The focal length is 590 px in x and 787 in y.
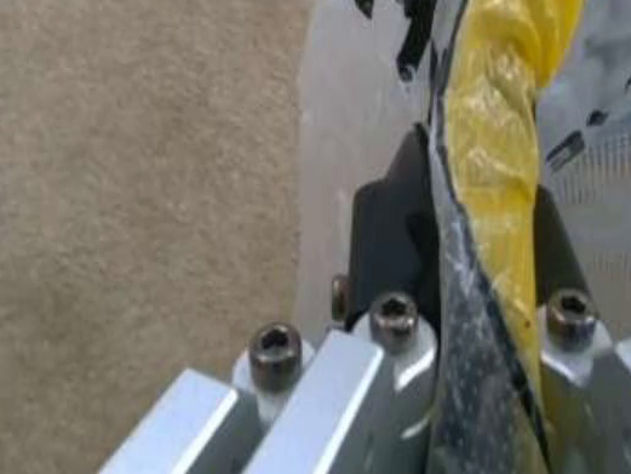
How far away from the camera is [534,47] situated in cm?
9.9

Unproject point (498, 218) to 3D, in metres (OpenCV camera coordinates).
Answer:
(0.031, -0.002, 0.095)

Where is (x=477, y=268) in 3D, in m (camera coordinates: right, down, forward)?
(0.027, 0.004, 0.093)

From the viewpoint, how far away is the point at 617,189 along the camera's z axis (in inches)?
6.89

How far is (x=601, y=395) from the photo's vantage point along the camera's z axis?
3.41 inches

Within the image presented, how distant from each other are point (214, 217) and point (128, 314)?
0.229ft

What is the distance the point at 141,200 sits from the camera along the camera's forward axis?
15.63 inches

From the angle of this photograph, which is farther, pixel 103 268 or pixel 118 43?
pixel 118 43

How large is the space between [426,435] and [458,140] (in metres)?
0.037

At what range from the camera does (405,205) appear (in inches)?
4.51

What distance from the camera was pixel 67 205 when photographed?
1.275ft

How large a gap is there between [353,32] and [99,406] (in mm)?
271

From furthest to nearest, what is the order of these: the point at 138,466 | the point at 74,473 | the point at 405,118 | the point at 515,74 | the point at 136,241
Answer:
the point at 136,241 > the point at 74,473 > the point at 405,118 > the point at 515,74 > the point at 138,466

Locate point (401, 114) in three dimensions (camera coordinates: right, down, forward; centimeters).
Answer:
(2.1, -2.2, 13.8)

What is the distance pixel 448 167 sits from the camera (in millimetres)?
97

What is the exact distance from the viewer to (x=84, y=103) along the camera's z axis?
41.0cm

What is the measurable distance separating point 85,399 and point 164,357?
0.148 ft

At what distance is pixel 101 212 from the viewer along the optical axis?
0.391 meters

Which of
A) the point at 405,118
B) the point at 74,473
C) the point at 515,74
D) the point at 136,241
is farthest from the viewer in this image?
the point at 136,241

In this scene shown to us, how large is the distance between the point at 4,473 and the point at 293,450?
1.051ft

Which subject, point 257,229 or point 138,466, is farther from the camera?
point 257,229

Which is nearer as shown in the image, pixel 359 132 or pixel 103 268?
pixel 359 132

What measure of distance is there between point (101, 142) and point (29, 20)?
87 mm
